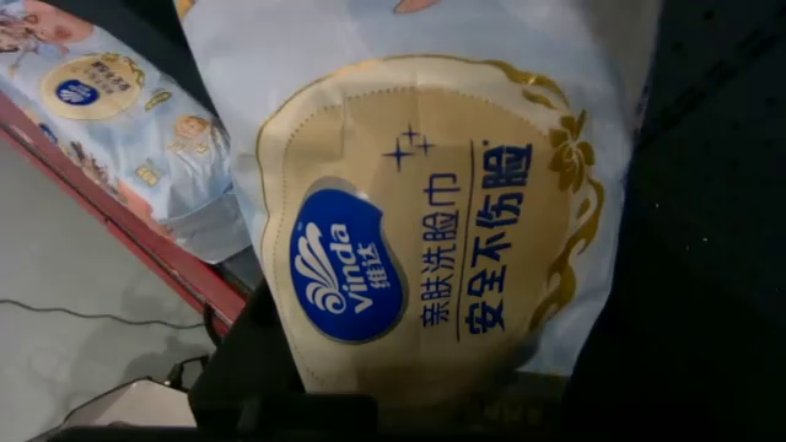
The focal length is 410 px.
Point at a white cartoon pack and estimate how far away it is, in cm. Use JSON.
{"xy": [111, 111], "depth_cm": 25.3}
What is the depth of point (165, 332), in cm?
112.4
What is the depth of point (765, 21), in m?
0.243
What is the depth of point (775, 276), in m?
0.347
